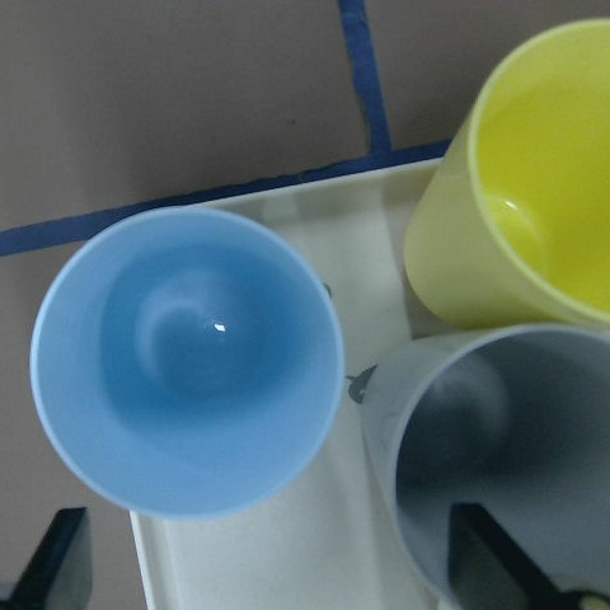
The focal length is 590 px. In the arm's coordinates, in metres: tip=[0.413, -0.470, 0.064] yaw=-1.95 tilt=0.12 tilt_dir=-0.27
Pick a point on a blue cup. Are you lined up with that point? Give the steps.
Blue cup: pixel (186, 359)
Going straight down, the gripper lands at: (256, 459)
Offset right in the picture: about -0.025 m
Offset up in the picture: about 0.039 m
Picture right, in the arm's axes = (cos(yaw), sin(yaw)) = (cos(-1.95), sin(-1.95)) = (-0.370, -0.929)
Picture up, in the arm's axes = (-sin(yaw), cos(yaw)) = (0.929, -0.370)
Move = offset right * picture right + offset up * picture up = -0.025 * (-0.370, -0.929) + 0.039 * (0.929, -0.370) = (0.045, 0.009) m
Target = tip + move = (0.413, -0.470) + (0.045, 0.009) = (0.458, -0.461) m
Distance to move = sqrt(0.045^2 + 0.009^2) = 0.046 m
Lined up (within 0.02 m)? 0.046 >= 0.02, so no
